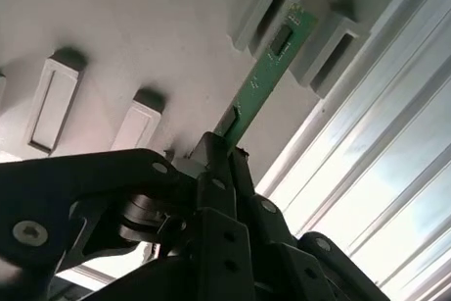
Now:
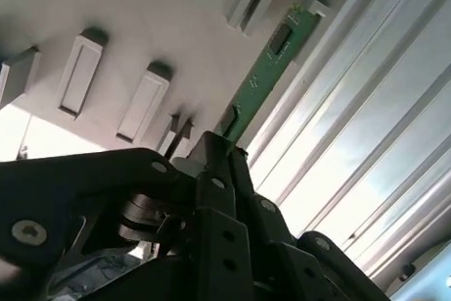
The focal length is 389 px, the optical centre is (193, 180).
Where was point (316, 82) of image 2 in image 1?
[340, 112]
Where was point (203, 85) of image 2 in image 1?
[203, 117]
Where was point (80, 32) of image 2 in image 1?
[51, 55]
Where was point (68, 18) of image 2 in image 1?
[37, 37]
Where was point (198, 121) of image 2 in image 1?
hidden
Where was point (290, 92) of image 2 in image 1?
[307, 124]
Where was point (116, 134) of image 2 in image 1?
hidden
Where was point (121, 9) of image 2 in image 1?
[101, 26]
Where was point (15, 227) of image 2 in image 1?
on the gripper
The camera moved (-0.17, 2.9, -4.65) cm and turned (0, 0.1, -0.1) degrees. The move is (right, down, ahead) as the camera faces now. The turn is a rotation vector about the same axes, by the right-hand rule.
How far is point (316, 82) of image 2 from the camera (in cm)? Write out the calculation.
In image 1: (340, 112)
Lens distortion: small
Corrected for the turn = (340, 112) rotated by (0, -0.1, 0.1) degrees = (339, 112)
Parallax in y = 112 - 82 = 30 px
Pixels from centre = 112 - 180 = -68 px
Depth = (focal length · move down - pixels from centre · move ahead) / parallax = (389 · 2.9 - (-68) · (-4.65)) / 30 = (1128.1 - 316.2) / 30 = 811.9 / 30 = 27.1 cm
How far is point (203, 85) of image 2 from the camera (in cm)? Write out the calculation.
In image 1: (203, 117)
Lens distortion: small
Corrected for the turn = (203, 117) rotated by (0, -0.1, 0.1) degrees = (202, 117)
Parallax in y = 117 - 85 = 32 px
Pixels from centre = 117 - 180 = -63 px
Depth = (focal length · move down - pixels from centre · move ahead) / parallax = (389 · 2.9 - (-63) · (-4.65)) / 32 = (1128.1 - 292.95) / 32 = 835.15 / 32 = 26.1 cm
